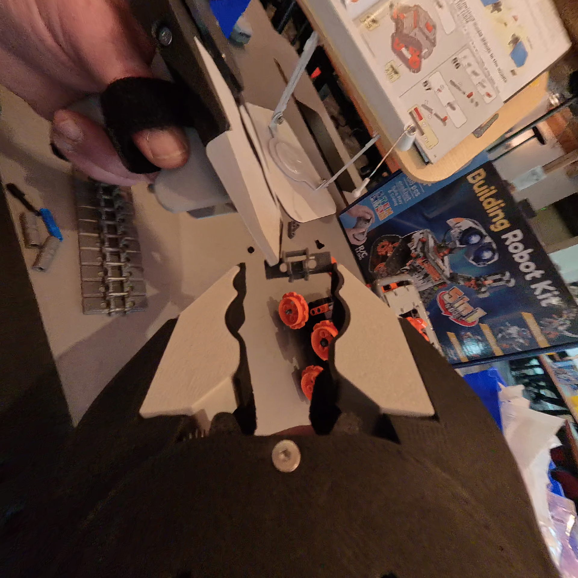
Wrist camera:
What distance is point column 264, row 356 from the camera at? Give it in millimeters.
244
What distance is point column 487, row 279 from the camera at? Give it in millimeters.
336
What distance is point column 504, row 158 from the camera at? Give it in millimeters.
4511
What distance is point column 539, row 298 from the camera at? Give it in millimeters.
306
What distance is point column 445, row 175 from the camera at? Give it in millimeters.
318
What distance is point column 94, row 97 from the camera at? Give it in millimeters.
134
